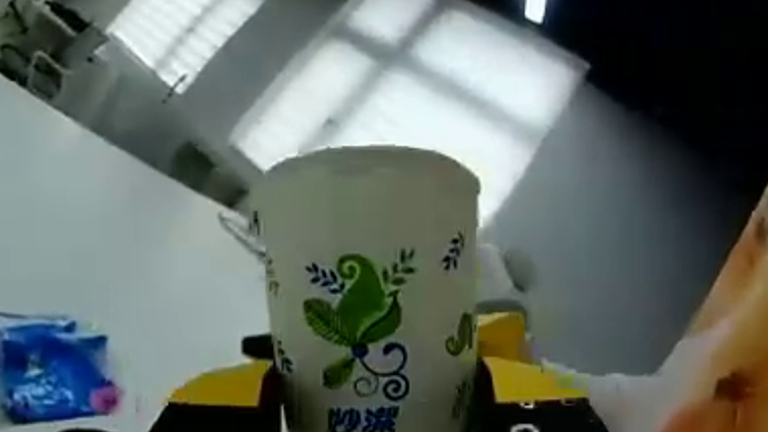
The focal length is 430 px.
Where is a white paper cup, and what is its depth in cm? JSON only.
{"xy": [365, 228], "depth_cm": 9.3}
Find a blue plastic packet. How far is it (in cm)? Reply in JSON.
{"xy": [53, 380], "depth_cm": 24.0}
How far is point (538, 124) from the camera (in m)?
2.425
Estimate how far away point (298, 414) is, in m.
0.095
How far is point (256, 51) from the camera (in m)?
3.120
